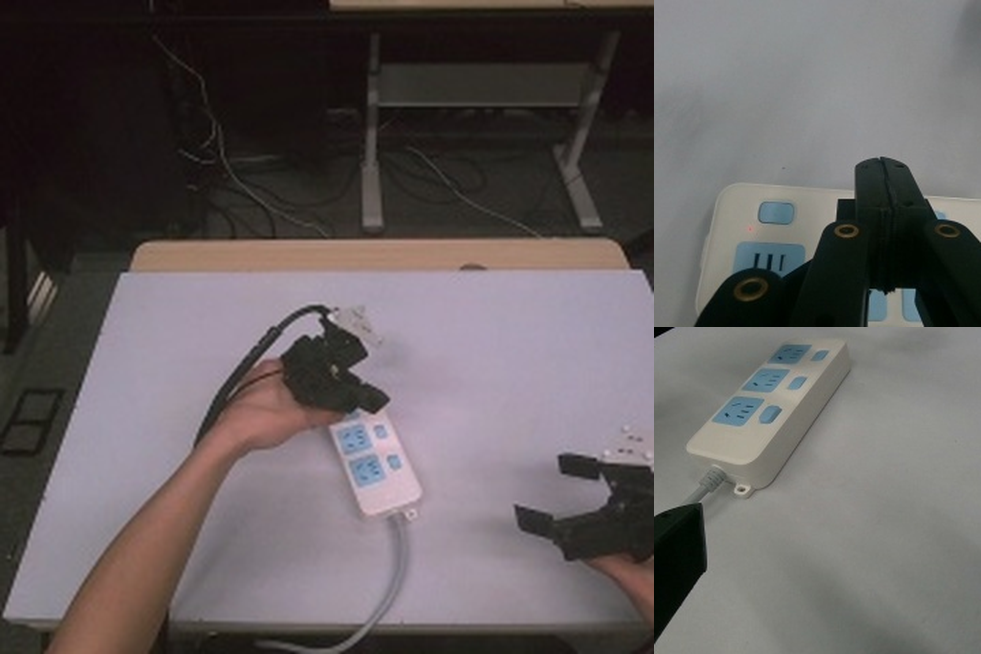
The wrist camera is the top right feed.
The real-world length of the blue switch near (x=776, y=213) comes to approximately 2 centimeters.
A gripper closing on the blue switch near (x=776, y=213) needs an opening of about 1 centimeter.
The z-distance from the camera to the strip near (x=769, y=236) is 15 centimeters.
